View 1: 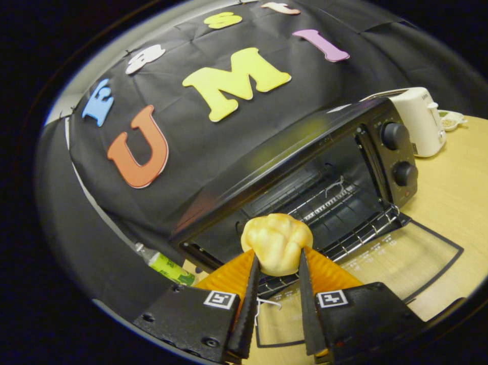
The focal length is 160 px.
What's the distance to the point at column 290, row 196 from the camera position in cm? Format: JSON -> {"estimate_cm": 37}
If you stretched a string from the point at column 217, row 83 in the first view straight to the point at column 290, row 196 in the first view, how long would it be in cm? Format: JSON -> {"estimate_cm": 53}
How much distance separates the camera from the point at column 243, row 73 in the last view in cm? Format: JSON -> {"estimate_cm": 49}
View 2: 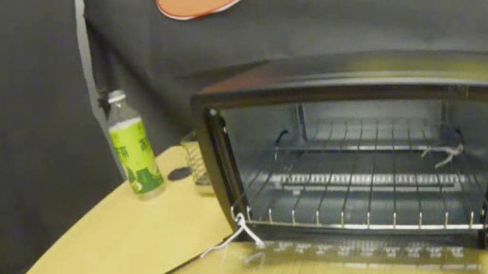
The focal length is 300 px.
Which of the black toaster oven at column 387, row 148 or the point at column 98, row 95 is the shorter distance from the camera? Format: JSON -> {"estimate": "black toaster oven at column 387, row 148"}
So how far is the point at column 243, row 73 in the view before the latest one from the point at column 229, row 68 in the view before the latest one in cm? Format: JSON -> {"estimate_cm": 7}
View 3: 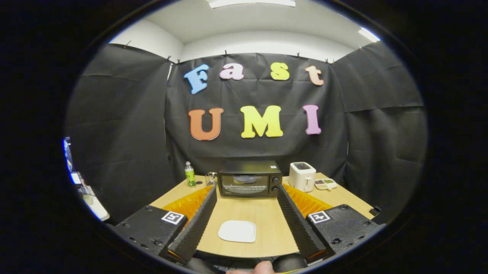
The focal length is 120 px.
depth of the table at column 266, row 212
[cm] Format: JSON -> {"estimate_cm": 47}
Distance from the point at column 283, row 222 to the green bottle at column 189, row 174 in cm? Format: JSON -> {"estimate_cm": 67}
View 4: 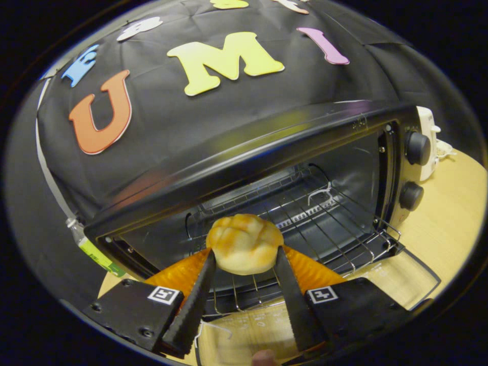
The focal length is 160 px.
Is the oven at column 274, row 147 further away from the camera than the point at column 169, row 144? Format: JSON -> {"estimate": false}
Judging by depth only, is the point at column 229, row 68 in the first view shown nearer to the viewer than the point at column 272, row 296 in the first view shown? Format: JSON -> {"estimate": false}
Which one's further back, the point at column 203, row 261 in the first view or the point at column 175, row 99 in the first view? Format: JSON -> {"estimate": "point at column 175, row 99 in the first view"}
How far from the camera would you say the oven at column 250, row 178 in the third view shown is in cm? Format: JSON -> {"estimate_cm": 62}
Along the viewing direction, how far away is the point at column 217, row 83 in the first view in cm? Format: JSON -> {"estimate_cm": 50}
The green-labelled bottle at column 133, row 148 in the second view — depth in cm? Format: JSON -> {"estimate_cm": 50}
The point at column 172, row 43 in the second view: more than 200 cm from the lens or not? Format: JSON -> {"estimate": false}
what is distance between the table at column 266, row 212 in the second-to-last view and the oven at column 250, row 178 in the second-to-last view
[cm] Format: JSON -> {"estimate_cm": 23}
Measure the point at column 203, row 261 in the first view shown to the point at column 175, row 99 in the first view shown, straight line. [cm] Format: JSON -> {"estimate_cm": 63}
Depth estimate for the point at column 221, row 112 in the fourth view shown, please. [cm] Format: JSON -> {"estimate_cm": 43}
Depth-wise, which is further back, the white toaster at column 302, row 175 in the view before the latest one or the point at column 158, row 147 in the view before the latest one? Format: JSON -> {"estimate": "point at column 158, row 147 in the view before the latest one"}
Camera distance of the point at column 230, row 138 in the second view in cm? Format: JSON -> {"estimate_cm": 30}
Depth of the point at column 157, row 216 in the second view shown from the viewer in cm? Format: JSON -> {"estimate_cm": 47}
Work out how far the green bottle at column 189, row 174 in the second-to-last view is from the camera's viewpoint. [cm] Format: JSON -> {"estimate_cm": 74}
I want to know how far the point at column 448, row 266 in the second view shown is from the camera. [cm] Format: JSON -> {"estimate_cm": 20}
